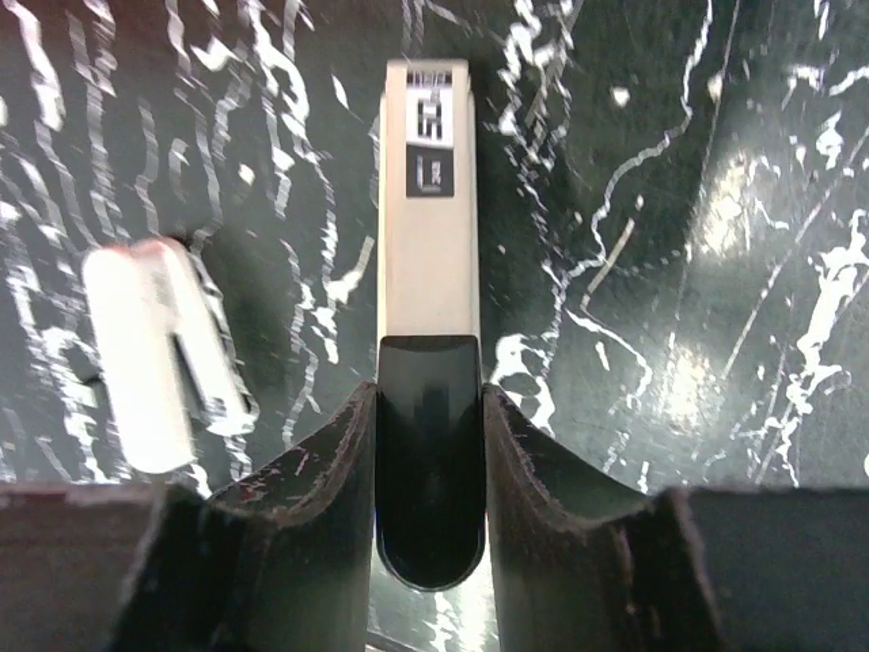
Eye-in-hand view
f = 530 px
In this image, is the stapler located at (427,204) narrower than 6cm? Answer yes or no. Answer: Yes
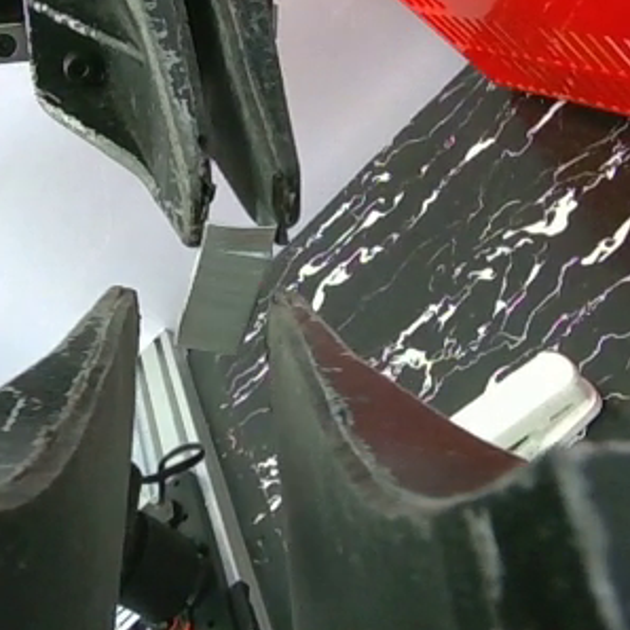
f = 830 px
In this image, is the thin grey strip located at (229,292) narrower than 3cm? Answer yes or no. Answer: Yes
